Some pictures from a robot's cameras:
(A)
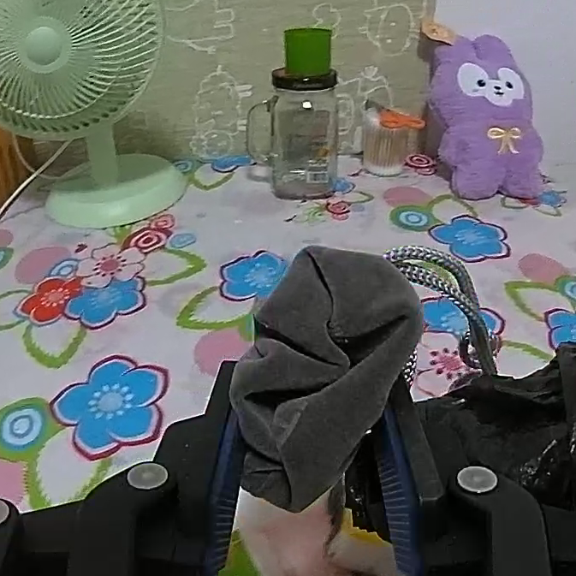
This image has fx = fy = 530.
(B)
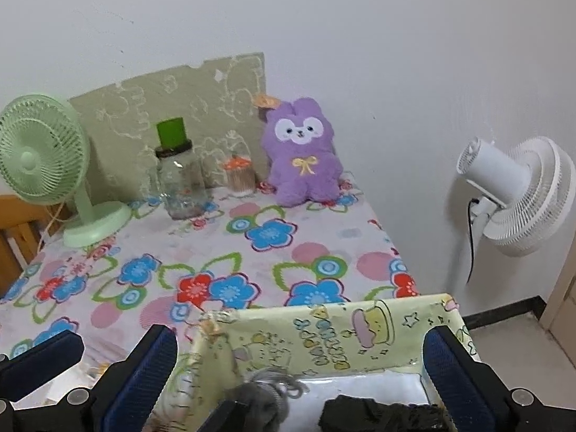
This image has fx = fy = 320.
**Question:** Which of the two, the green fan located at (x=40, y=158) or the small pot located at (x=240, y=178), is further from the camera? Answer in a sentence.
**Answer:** Between the green fan located at (x=40, y=158) and the small pot located at (x=240, y=178), the object deeper in the scene is the small pot.

